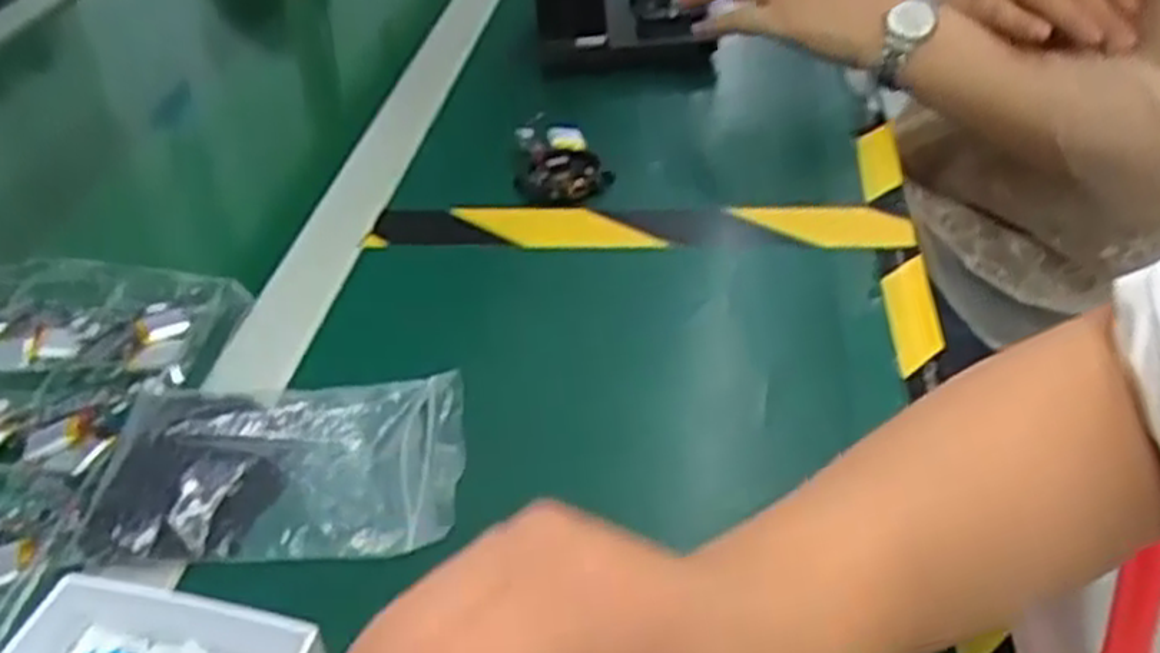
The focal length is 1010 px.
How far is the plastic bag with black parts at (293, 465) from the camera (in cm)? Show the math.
Edge pixels: (94, 494), (465, 464)
Physical span ≈ 15.1 cm
Span in pixels = √((465 - 94)² + (494 - 464)²) = 372 px
Depth = focal length · physical span / span in pixels = 1010 · 15.1 / 372 = 41.0 cm
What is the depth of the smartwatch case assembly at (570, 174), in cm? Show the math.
Edge pixels: (515, 176), (615, 178)
Physical span ≈ 5.9 cm
Span in pixels = √((615 - 515)² + (178 - 176)²) = 100 px
Depth = focal length · physical span / span in pixels = 1010 · 5.9 / 100 = 59.6 cm
